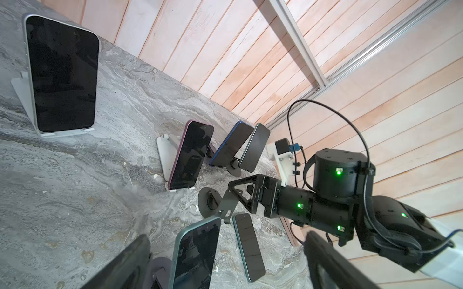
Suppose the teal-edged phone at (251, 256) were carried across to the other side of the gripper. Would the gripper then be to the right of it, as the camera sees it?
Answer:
yes
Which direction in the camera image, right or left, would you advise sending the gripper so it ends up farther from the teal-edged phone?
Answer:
left
